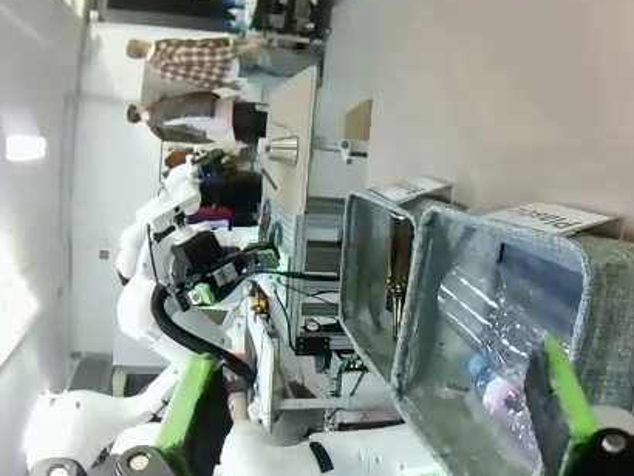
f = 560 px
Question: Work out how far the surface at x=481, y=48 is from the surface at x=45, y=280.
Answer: 485.3 cm

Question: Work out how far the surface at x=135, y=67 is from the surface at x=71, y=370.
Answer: 322.6 cm

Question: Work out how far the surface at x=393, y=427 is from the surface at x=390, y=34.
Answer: 70.3 cm

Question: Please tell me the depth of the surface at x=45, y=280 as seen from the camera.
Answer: 464.6 cm

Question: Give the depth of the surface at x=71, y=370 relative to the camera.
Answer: 553.7 cm

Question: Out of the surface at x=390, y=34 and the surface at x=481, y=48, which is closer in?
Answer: the surface at x=481, y=48

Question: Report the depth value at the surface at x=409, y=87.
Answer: 84.0 cm

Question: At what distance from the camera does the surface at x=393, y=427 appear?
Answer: 97.5 cm

